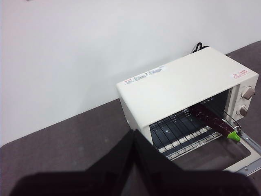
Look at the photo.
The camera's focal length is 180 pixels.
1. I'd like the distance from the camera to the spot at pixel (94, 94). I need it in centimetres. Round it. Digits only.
81
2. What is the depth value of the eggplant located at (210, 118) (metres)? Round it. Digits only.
0.54
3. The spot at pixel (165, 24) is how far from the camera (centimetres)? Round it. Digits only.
74
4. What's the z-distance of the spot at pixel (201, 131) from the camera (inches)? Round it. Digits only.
24
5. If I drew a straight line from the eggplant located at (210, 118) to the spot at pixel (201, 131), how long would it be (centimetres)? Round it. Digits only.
8
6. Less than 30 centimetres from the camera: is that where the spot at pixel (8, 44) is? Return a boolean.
false
